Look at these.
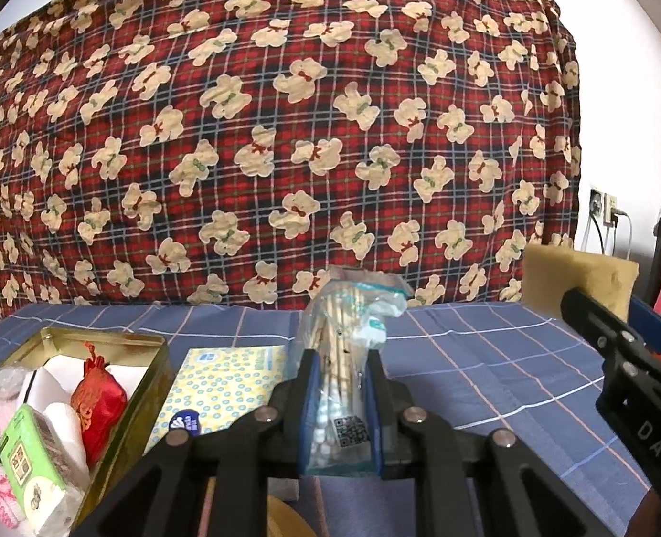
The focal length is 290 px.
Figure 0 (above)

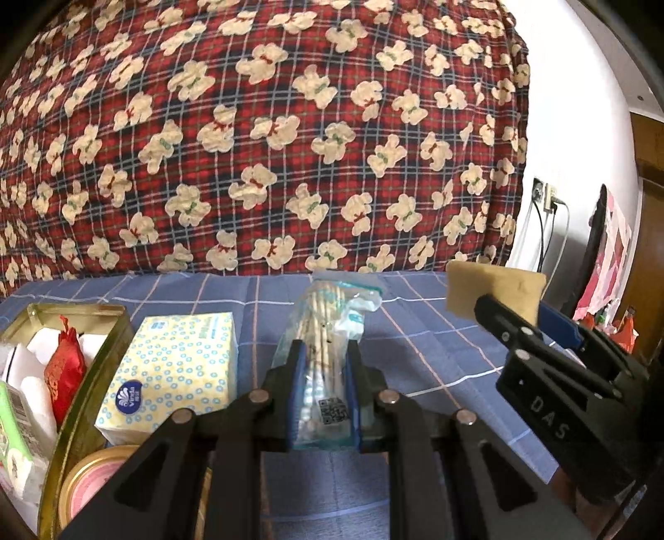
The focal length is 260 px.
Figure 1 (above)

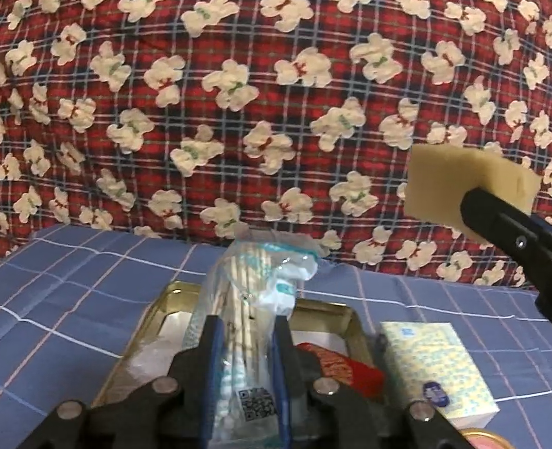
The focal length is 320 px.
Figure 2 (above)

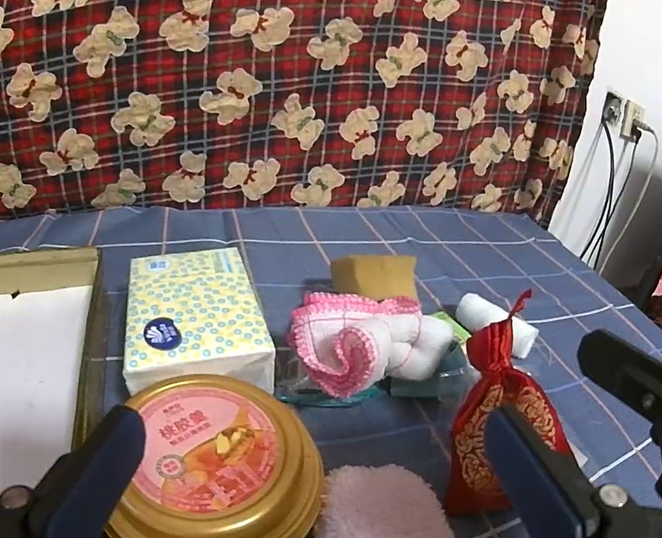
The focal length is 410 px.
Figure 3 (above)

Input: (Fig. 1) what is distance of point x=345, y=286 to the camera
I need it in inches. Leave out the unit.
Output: 6.0
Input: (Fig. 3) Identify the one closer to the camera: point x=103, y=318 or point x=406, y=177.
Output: point x=103, y=318
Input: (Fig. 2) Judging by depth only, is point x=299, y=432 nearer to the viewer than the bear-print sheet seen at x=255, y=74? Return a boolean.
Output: true
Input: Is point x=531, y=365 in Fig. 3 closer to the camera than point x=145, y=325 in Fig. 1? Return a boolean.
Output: false
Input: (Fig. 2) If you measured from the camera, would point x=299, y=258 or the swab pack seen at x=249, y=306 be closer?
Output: swab pack seen at x=249, y=306
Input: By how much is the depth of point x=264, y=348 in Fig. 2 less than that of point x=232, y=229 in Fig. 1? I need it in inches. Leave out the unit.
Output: 11.2
